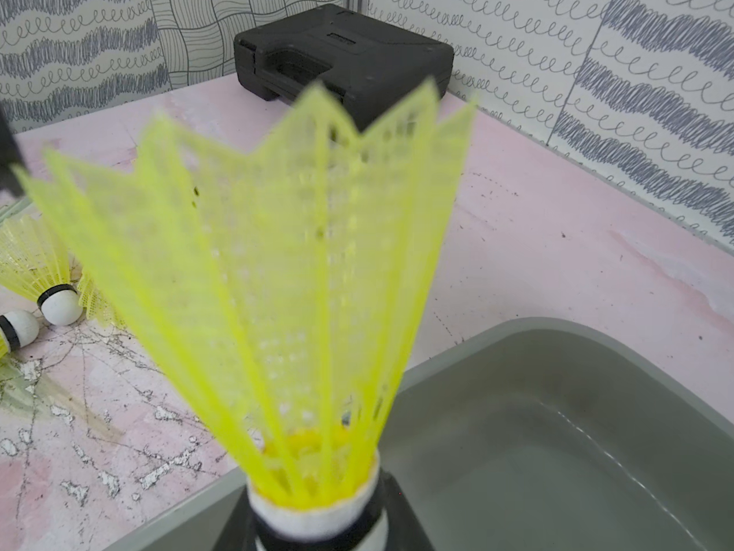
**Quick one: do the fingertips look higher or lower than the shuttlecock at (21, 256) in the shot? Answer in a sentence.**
The fingertips are lower in the shot.

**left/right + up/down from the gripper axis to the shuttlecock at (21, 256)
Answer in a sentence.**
To line the gripper up with the shuttlecock at (21, 256) in its own frame, it should move 8.8 inches to the left and 1.2 inches down.

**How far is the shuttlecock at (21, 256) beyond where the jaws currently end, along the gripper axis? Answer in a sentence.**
Ignoring sideways offset, the shuttlecock at (21, 256) is ahead of the fingertips along the gripper's pointing direction by 8.0 inches.

